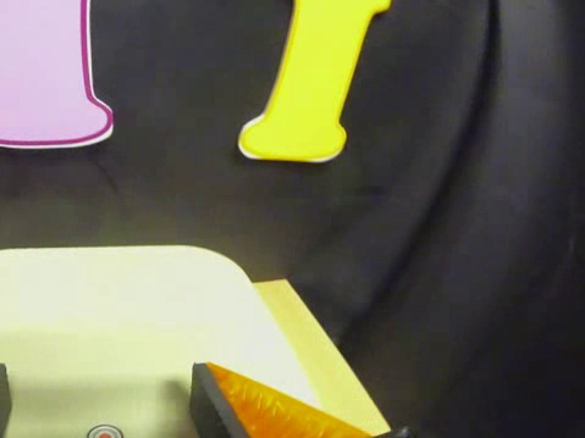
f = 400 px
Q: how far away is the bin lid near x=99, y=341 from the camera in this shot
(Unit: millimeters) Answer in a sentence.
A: The range from the camera to the bin lid near x=99, y=341 is 169 millimeters.
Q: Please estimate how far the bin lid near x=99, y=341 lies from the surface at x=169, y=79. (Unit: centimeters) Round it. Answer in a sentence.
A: The distance from the bin lid near x=99, y=341 to the surface at x=169, y=79 is 30 centimeters.
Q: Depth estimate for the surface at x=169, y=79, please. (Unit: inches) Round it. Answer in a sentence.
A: The distance between the lens and the surface at x=169, y=79 is 14 inches.
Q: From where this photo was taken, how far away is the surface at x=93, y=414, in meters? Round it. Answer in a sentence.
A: The camera is separated from the surface at x=93, y=414 by 0.13 meters.
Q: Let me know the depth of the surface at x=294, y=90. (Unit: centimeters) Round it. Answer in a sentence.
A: The camera is separated from the surface at x=294, y=90 by 44 centimeters.
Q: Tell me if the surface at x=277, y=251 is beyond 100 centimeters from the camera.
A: no
